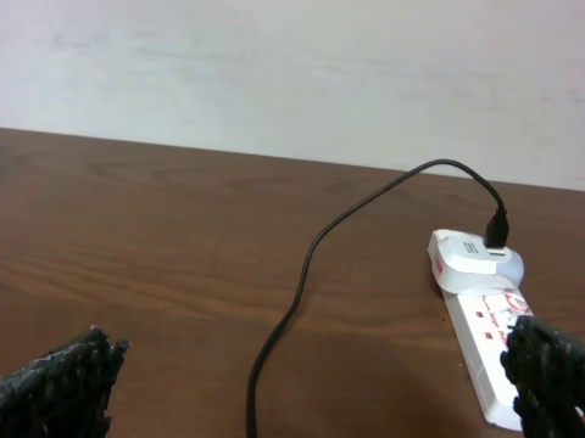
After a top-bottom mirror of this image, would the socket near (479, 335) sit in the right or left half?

right

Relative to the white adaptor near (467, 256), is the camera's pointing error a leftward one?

yes

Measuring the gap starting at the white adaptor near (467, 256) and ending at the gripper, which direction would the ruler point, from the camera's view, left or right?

left

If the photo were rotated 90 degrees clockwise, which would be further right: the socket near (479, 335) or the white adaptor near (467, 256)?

the white adaptor

